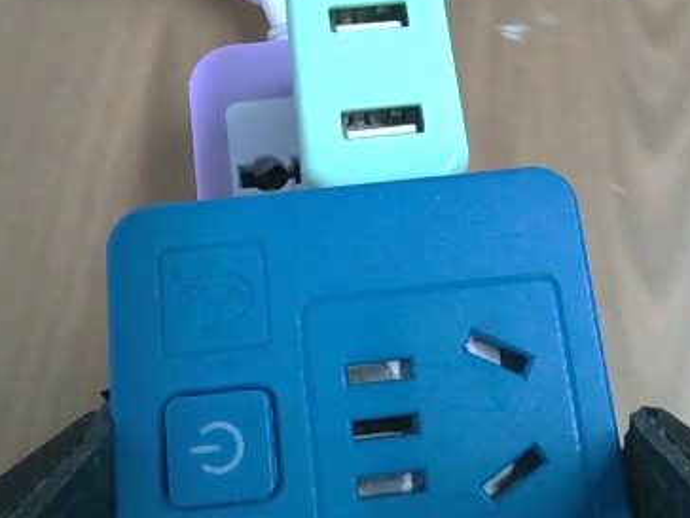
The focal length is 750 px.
**Question:** How far back from the lens is the point at (308, 74)? I need it in millimetres. Reply in plain English.
**Answer:** In camera coordinates, the point at (308, 74) has a depth of 112 mm.

**Question:** Is the point at (328, 507) or the point at (658, 238) the nearer one? Reply in plain English.
**Answer:** For the point at (328, 507) versus the point at (658, 238), closer to the camera is the point at (328, 507).

**Question:** How much distance separates the camera from the point at (472, 488)? I need it in millimetres. Reply in plain English.
**Answer:** From the lens, the point at (472, 488) is about 85 mm away.

**Question:** How far does the point at (455, 240) lie from the point of view of this shot? I need it in millimetres. Reply in plain English.
**Answer:** The range from the camera to the point at (455, 240) is 90 mm.

